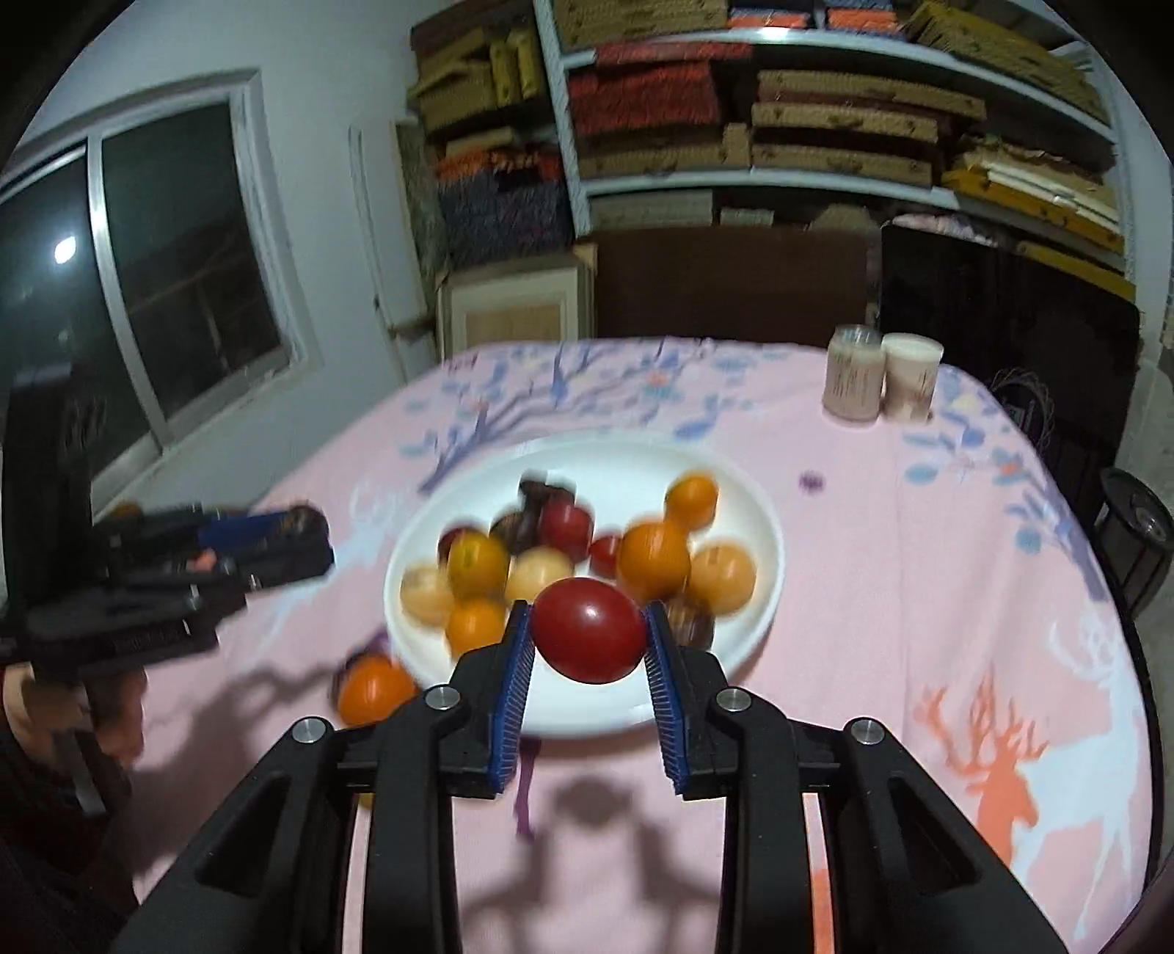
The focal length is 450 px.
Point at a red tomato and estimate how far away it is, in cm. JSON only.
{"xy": [588, 630], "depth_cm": 10.7}
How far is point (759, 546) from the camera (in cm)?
27.1
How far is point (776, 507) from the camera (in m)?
0.33
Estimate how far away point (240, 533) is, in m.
0.17
